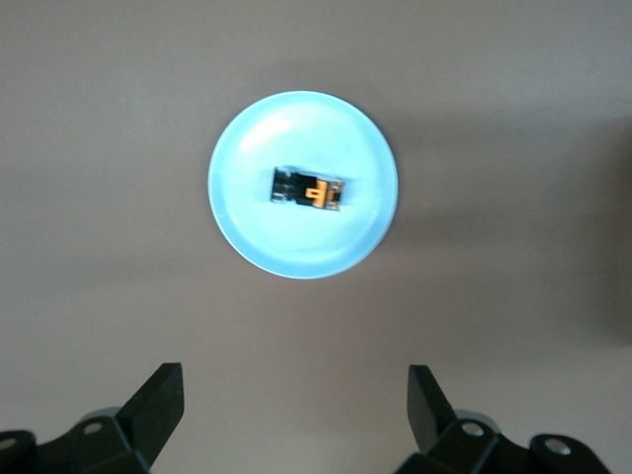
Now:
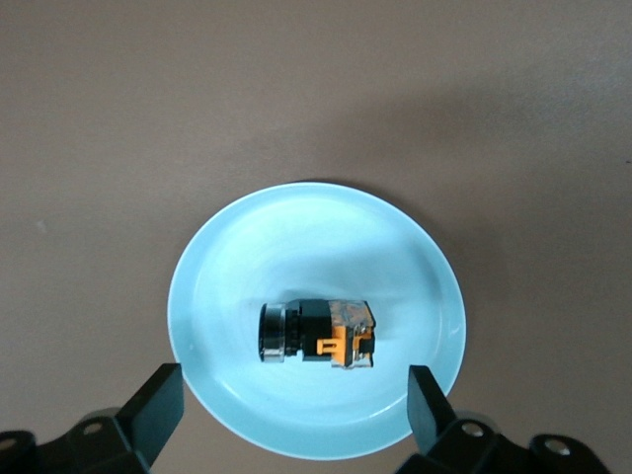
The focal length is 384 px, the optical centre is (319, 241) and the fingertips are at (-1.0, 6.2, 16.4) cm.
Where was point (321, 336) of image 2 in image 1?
[309, 186]
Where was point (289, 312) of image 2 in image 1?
[291, 172]
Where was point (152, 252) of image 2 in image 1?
[202, 129]
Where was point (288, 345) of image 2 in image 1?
[289, 191]
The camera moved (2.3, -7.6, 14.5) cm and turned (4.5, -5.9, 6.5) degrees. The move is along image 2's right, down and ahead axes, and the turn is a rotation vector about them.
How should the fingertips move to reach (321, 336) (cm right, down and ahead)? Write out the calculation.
Same point in image 1: (309, 186)
Lens distortion: small
Corrected for the turn = (309, 186) rotated by (-4.5, 5.9, -6.5) degrees = (344, 216)
Disparity in y = 216 - 336 = -120 px
Pixels from centre = 216 - 241 = -25 px
Depth = (focal length * move down - pixels from centre * move ahead) / disparity = (384 * (-7.6) - (-25) * 14.5) / (-120) = (-2918.4 - (-362.5)) / (-120) = -2555.9 / (-120) = 21.3 cm
Right of the camera = (x - centre x) * depth / focal length = (321 - 319) * 21.3 / 384 = 0.1 cm
Down from the camera = (y - centre y) * depth / focal length = (336 - 241) * 21.3 / 384 = 5.3 cm
Offset = (right, down, depth) - fingertips = (0.1, 5.3, 21.3) - (-1.0, 6.2, 16.4) = (1.1, -0.9, 4.9) cm
Between the fingers? no
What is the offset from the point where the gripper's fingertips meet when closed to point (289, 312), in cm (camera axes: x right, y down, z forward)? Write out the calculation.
Same point in image 1: (291, 172)
Lens distortion: small
Corrected for the turn = (291, 172) rotated by (-4.5, 5.9, -6.5) degrees = (325, 204)
Disparity in y = 204 - 312 = -108 px
Pixels from centre = 204 - 241 = -37 px
Depth = (focal length * move down - pixels from centre * move ahead) / disparity = (384 * (-7.6) - (-37) * 14.5) / (-108) = (-2918.4 - (-536.5)) / (-108) = -2381.9 / (-108) = 22.1 cm
Right of the camera = (x - centre x) * depth / focal length = (289 - 319) * 22.1 / 384 = -1.7 cm
Down from the camera = (y - centre y) * depth / focal length = (312 - 241) * 22.1 / 384 = 4.1 cm
Offset = (right, down, depth) - fingertips = (-1.7, 4.1, 22.1) - (-1.0, 6.2, 16.4) = (-0.7, -2.1, 5.7) cm
Between the fingers? no
